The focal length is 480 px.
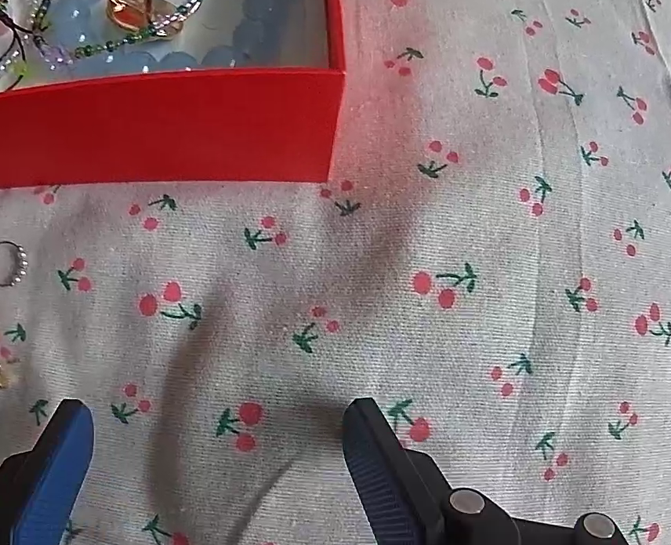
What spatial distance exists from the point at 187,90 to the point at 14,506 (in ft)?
0.295

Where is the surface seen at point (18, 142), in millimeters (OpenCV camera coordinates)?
(-84, -37, 107)

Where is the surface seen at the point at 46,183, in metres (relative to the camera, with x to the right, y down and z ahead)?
(-0.093, -0.031, 0.136)

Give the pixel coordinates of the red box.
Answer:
[95,132]

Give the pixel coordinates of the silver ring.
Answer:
[9, 263]

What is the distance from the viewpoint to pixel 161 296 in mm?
135

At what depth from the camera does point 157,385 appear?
12.9 centimetres

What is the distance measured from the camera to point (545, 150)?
0.478 feet

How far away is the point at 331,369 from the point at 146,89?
8.5cm

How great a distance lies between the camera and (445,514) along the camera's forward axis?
7.6 cm

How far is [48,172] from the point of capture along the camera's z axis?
0.128m

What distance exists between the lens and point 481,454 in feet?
0.418

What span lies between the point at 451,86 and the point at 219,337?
0.361ft

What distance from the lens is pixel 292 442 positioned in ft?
0.414

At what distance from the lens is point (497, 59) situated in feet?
0.510

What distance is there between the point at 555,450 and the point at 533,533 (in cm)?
6.2

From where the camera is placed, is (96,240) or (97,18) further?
(96,240)

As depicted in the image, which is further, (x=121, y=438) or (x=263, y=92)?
(x=121, y=438)
